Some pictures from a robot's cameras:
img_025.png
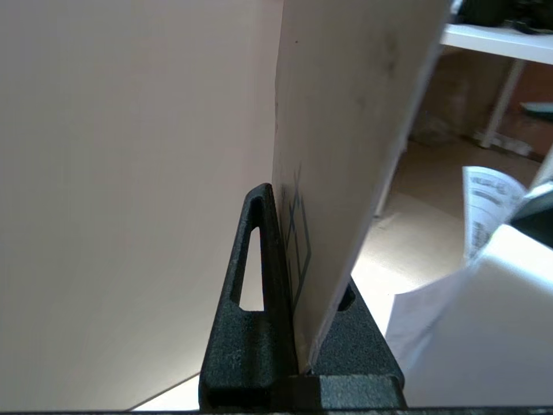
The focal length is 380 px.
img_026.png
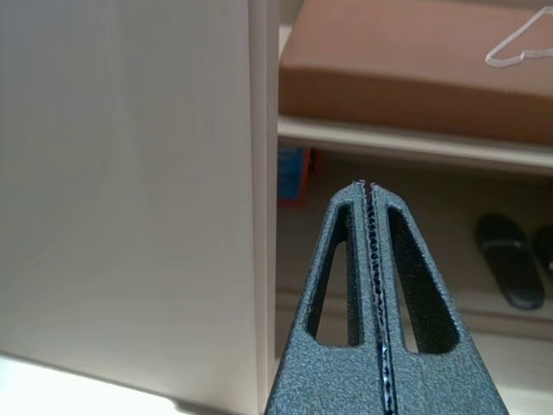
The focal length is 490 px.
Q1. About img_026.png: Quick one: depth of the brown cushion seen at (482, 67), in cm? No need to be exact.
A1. Measured from the camera, the brown cushion seen at (482, 67) is 78 centimeters away.

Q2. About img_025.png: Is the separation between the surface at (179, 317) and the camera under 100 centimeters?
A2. Yes.

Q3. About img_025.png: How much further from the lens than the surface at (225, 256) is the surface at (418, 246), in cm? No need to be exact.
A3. With the surface at (225, 256) set to zero depth, the surface at (418, 246) sits at 71 centimeters.

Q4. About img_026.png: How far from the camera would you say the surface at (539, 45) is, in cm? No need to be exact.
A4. The surface at (539, 45) is at a depth of 87 centimeters.

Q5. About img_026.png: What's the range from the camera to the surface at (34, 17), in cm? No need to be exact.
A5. The distance from the camera to the surface at (34, 17) is 48 centimeters.

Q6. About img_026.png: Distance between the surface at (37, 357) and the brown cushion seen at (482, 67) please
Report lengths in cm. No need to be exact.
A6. The segment joining the surface at (37, 357) and the brown cushion seen at (482, 67) has a length of 93 centimeters.

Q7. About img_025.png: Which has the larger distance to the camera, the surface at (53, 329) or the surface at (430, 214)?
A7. Of the surface at (53, 329) and the surface at (430, 214), the one with the larger depth is the surface at (430, 214).

